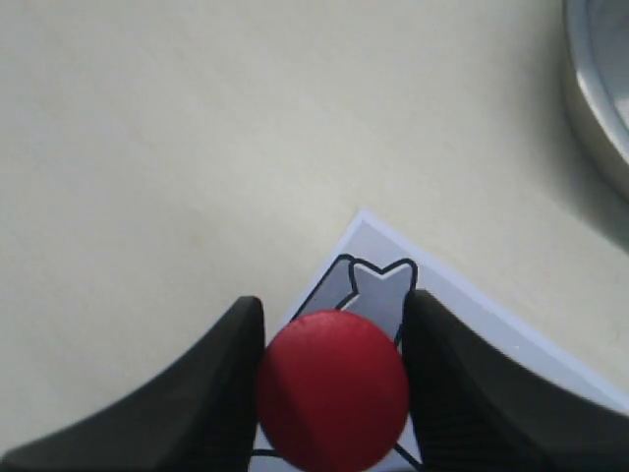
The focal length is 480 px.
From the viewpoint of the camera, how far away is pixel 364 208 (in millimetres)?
206

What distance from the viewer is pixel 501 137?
20.3 centimetres

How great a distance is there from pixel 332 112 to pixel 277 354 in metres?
0.14

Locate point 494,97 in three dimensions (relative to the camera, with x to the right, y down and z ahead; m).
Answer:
(0.077, -0.051, 0.208)

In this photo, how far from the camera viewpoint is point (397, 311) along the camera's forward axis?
19.5 cm

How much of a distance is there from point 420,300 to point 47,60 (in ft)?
0.77

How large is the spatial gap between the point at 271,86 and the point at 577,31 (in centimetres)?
12.5

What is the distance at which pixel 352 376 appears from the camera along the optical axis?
103 mm

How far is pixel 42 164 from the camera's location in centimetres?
23.6

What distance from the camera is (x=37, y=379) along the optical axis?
0.697 ft

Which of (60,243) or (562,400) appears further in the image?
(60,243)

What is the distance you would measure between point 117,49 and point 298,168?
0.374ft

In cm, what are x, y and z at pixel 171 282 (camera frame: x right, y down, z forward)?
(-6.2, 2.9, 21.3)

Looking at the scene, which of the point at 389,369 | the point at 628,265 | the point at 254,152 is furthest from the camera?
the point at 254,152

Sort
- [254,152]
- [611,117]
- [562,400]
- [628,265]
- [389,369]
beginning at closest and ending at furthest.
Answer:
[562,400]
[389,369]
[611,117]
[628,265]
[254,152]

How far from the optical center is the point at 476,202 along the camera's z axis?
7.85 inches

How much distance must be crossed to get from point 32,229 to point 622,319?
0.25 metres

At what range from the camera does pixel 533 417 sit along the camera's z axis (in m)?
0.06

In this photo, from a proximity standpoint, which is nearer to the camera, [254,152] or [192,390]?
[192,390]

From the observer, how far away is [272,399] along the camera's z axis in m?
0.10

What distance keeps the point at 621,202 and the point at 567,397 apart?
0.15 meters

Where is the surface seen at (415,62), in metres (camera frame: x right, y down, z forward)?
(0.045, -0.069, 0.217)

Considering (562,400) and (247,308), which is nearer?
(562,400)
